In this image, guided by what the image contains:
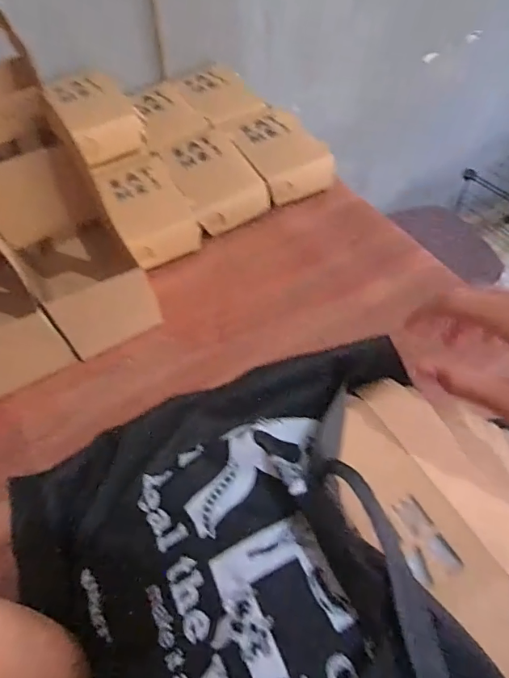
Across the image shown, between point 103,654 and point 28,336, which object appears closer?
point 103,654

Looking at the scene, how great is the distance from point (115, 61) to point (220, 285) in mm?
451

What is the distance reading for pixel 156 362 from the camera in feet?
1.528

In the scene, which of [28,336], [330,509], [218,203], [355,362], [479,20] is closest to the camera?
[330,509]

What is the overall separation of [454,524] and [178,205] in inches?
16.61

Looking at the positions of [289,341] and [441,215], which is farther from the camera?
[441,215]

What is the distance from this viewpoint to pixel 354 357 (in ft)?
1.188

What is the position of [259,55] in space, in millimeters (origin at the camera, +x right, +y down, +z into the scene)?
(9, -483, 739)

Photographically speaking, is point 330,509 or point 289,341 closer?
point 330,509

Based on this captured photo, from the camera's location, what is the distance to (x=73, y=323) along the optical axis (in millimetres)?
422

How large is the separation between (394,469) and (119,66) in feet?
2.347

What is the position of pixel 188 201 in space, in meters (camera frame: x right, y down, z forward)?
(-0.078, -0.165, 0.525)

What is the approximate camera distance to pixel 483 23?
981 millimetres

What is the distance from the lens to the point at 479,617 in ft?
0.865

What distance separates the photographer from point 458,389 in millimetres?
258

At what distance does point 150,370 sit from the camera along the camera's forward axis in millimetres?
465

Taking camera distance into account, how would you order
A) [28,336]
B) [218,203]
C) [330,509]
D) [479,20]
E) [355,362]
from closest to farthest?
[330,509] → [355,362] → [28,336] → [218,203] → [479,20]

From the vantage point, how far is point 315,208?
0.555 metres

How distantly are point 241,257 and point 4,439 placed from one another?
12.19 inches

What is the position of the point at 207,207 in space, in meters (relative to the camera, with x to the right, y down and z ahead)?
(-0.056, -0.158, 0.525)

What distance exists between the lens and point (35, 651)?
249mm

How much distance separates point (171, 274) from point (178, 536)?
0.294 m

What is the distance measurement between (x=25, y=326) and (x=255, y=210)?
0.947 ft
